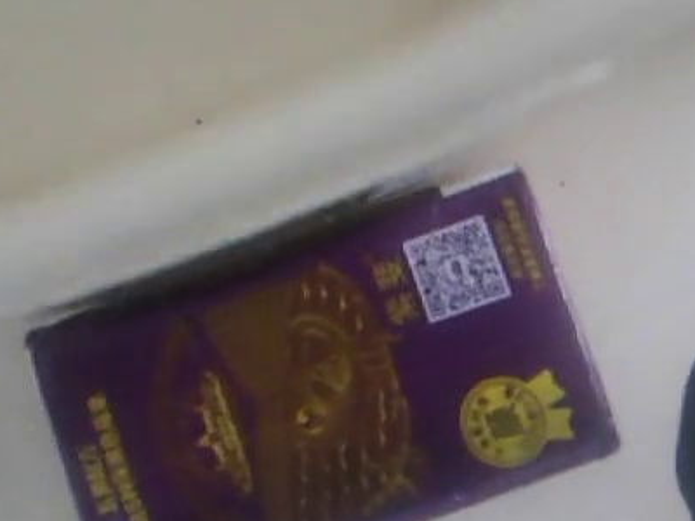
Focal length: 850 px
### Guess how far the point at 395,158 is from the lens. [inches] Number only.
6.8

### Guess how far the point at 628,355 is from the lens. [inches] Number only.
6.6

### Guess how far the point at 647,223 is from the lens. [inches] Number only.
6.7

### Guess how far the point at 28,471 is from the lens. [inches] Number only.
6.6

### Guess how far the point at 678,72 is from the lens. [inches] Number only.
6.8

